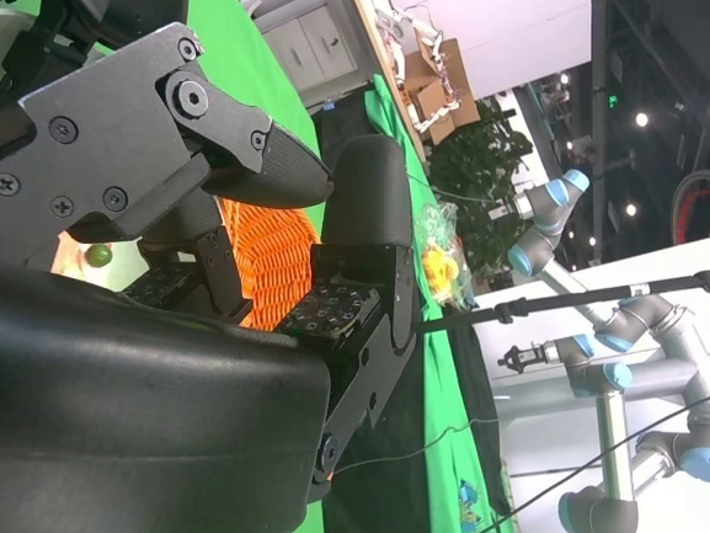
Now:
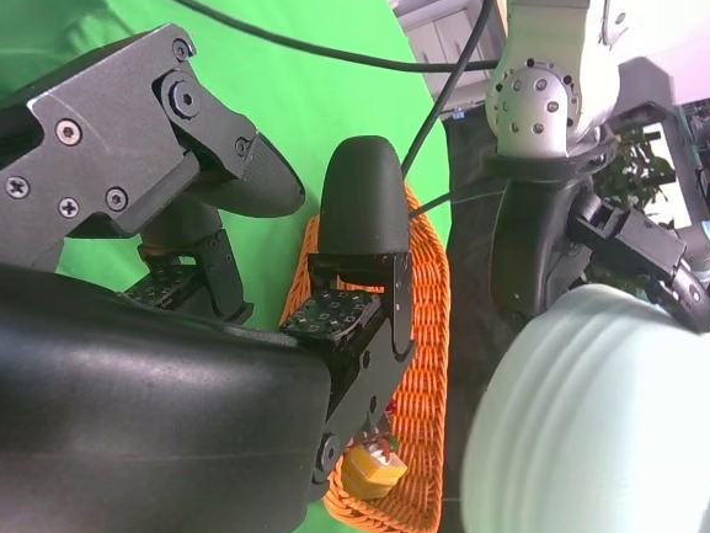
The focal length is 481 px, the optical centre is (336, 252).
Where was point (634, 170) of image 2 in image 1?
[498, 145]
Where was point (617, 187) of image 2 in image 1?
[486, 162]
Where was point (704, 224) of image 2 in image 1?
[546, 184]
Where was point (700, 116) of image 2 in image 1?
[547, 93]
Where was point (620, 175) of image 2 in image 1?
[487, 150]
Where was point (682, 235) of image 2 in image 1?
[531, 197]
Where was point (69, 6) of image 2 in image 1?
out of view
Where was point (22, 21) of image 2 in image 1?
out of view
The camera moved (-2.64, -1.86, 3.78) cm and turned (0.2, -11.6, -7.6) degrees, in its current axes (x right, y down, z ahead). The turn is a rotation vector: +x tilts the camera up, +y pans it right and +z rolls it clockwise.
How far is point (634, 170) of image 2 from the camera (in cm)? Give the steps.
Match in image 1: (498, 145)
Lens distortion: small
With the camera's turn undone = (498, 145) rotated by (-0.2, 11.6, 7.6) degrees = (630, 168)
Shift in x = 630 - 634 = -4 px, too small to triangulate
Depth ~ 410.0 cm
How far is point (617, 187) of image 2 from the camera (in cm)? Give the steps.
Match in image 1: (486, 162)
Lens distortion: small
With the camera's turn undone = (486, 162) rotated by (-0.2, 11.6, 7.6) degrees = (613, 185)
Shift in x = 613 - 617 = -4 px, too small to triangulate
Depth ~ 415.3 cm
